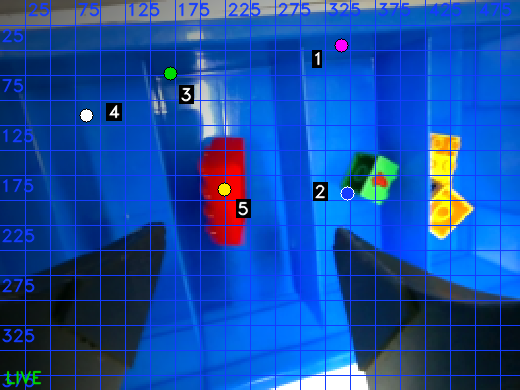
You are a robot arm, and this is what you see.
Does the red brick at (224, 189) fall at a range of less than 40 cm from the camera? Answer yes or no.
yes
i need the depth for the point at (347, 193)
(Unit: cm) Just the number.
25.9
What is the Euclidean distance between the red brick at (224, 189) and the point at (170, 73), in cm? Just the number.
8.2
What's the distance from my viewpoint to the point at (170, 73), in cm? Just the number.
19.6
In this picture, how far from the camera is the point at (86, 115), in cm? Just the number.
20.3
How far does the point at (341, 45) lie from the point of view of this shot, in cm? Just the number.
17.8
